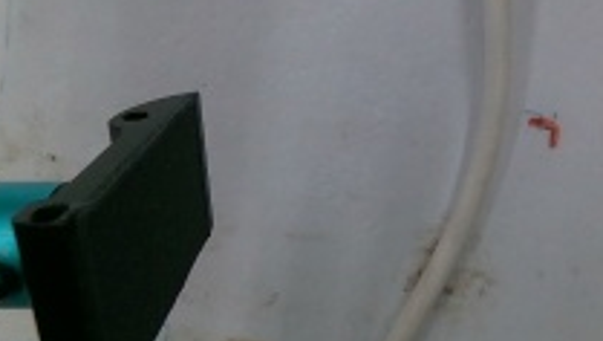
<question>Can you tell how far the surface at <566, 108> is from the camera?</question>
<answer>Approx. 6.6 inches</answer>
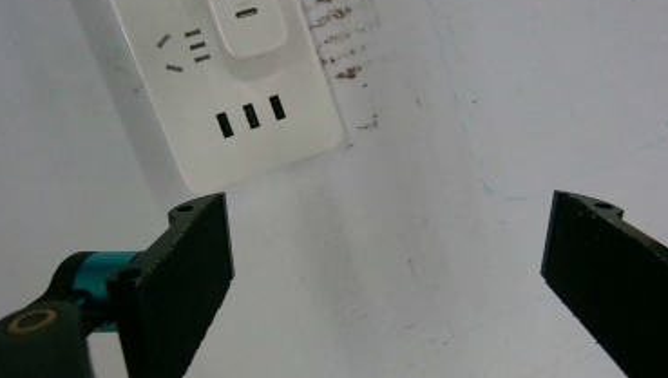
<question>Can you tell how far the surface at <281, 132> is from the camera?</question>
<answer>Approx. 8.0 inches</answer>
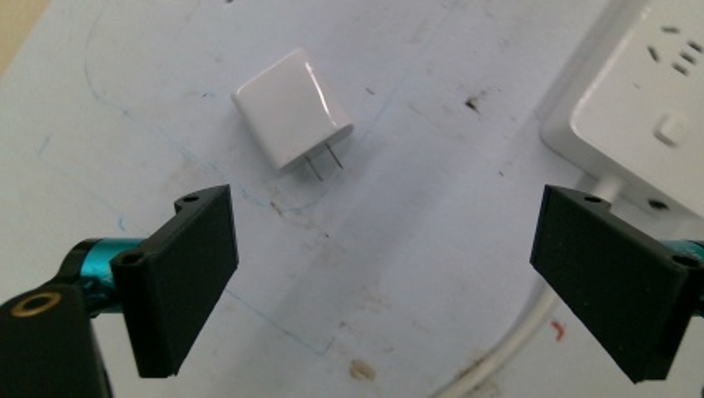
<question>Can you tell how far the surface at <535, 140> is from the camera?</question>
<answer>Approx. 7.9 inches</answer>
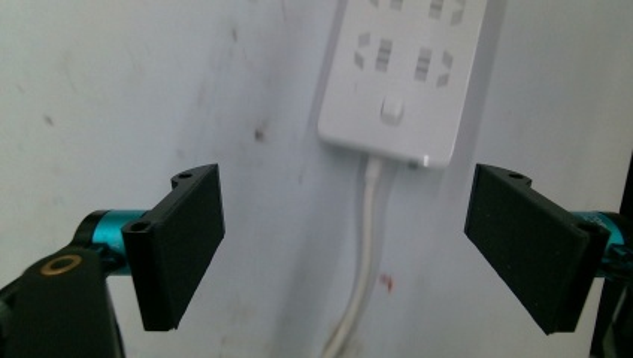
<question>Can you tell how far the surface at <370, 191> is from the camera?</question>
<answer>Approx. 8.4 inches</answer>
